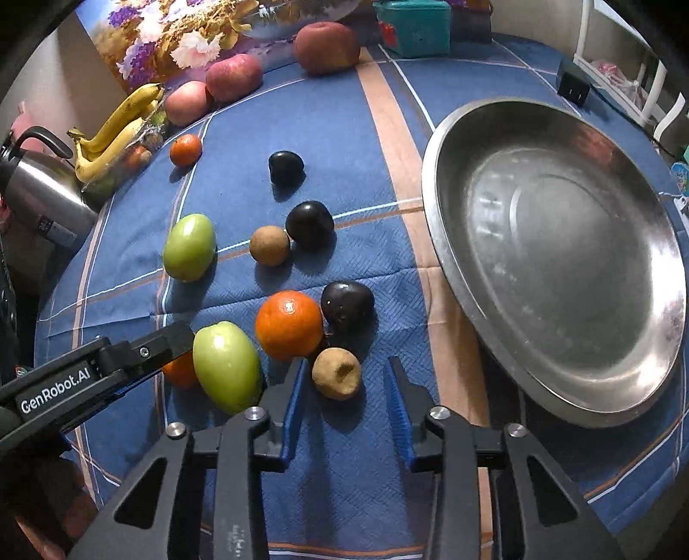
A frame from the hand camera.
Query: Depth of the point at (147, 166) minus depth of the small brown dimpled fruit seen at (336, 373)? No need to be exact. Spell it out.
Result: six inches
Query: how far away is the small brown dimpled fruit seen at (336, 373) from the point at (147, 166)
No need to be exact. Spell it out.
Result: fifteen inches
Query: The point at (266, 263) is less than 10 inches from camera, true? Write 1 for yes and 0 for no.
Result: 1
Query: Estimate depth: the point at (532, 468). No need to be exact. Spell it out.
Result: two inches
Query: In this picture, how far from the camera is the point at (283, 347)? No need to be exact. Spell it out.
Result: five inches
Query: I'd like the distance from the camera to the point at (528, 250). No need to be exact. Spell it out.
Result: five inches
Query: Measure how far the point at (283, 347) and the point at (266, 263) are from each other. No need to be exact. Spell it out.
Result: two inches
